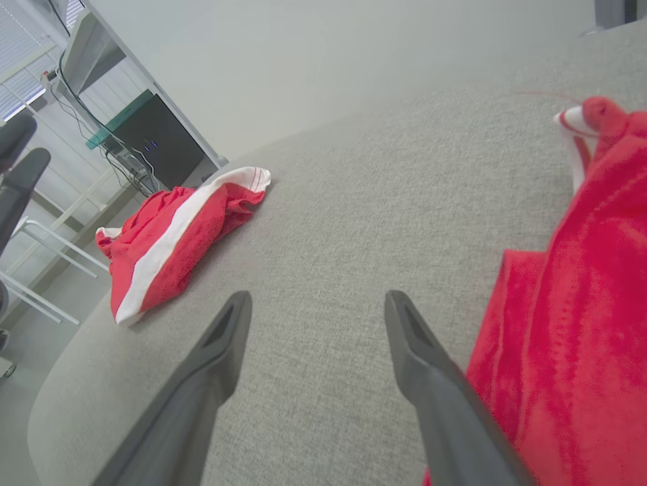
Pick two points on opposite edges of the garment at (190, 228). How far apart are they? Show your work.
True size ≈ 19.3 cm
Edges: (112, 278), (270, 178)
Apparent size = √((270 − 112)² + (278 − 178)²) = 187 px
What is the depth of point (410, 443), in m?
0.121
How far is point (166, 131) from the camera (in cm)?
189.7
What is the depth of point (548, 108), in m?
0.191
